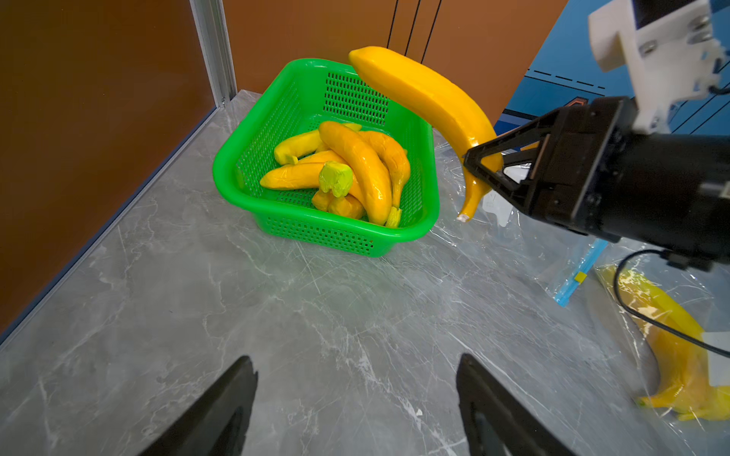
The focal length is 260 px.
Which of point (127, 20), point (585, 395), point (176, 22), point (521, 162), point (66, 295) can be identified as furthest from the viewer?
point (176, 22)

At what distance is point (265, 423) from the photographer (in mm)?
232

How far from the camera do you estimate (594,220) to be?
146 millimetres

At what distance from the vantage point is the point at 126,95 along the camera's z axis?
357 millimetres

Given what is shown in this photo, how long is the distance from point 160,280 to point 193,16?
0.444 metres

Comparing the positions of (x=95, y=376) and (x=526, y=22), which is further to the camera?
(x=526, y=22)

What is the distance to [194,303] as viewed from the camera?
0.285 meters

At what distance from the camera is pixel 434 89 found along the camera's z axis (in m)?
0.236

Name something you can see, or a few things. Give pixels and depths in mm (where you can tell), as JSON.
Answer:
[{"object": "blue zip strip", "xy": [583, 267]}, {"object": "green basket", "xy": [323, 237], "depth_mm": 321}]

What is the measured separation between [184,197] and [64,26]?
0.199 meters

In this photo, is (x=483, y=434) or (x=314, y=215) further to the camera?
(x=314, y=215)

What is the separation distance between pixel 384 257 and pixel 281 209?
0.164 m

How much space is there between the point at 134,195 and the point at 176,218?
11.7cm

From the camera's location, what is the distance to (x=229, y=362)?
10.10 inches

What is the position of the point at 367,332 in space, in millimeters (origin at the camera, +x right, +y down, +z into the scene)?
(11, 118, 295)

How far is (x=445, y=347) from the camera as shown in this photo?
298 millimetres

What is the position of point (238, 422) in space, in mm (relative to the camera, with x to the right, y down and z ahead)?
(-38, 60, 83)

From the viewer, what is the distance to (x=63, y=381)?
228mm
